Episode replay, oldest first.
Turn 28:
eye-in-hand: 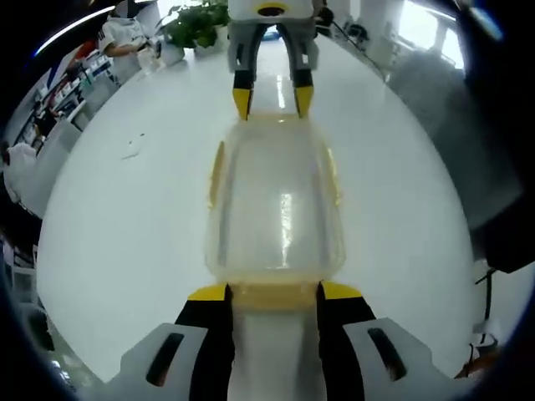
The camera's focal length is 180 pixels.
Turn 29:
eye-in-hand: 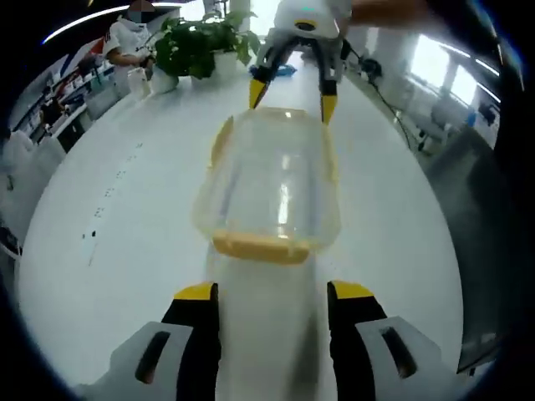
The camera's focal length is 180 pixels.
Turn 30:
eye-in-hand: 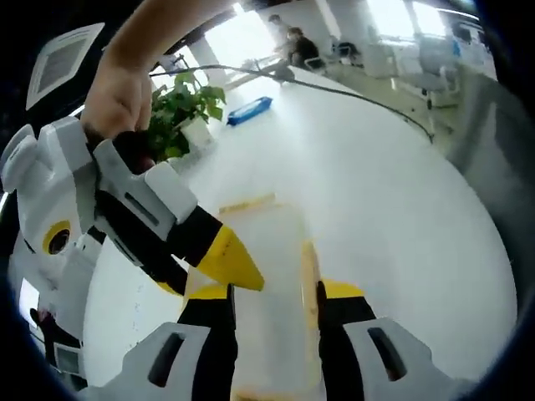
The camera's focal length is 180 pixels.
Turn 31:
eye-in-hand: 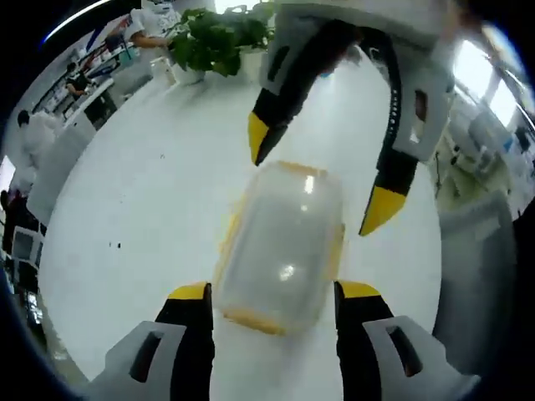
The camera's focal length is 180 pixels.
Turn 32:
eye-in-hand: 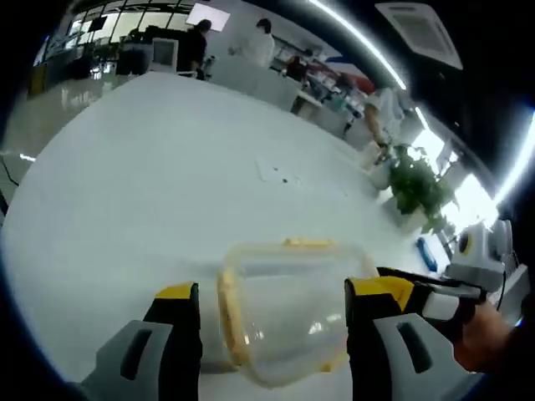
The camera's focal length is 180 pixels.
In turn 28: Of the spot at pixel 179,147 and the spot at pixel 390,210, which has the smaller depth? the spot at pixel 390,210
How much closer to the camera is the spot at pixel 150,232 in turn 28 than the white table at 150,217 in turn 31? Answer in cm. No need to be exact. 8 centimeters
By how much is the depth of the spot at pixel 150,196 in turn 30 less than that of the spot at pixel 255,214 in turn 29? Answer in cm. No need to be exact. 12 centimeters
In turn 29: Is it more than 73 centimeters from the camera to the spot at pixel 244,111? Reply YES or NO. NO
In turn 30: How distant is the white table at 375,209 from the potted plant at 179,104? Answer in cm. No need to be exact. 53 centimeters
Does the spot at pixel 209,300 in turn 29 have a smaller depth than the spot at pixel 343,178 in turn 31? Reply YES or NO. YES
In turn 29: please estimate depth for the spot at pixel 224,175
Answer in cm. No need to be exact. 24 centimeters
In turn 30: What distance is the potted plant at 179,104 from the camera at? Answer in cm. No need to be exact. 40 centimeters
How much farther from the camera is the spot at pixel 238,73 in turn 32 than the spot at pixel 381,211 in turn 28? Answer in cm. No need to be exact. 48 centimeters
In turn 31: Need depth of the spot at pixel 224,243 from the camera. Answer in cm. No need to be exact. 23 centimeters
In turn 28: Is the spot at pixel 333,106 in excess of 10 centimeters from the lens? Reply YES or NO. YES
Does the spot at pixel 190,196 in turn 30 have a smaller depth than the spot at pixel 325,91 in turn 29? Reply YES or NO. YES
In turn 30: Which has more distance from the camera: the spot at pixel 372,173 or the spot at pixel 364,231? the spot at pixel 372,173
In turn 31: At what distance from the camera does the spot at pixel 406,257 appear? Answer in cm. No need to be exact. 21 centimeters
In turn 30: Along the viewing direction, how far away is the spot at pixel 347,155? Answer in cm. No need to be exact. 27 centimeters
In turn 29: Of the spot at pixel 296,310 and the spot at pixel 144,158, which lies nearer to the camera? the spot at pixel 296,310
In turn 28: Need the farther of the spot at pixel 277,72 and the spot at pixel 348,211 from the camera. the spot at pixel 277,72
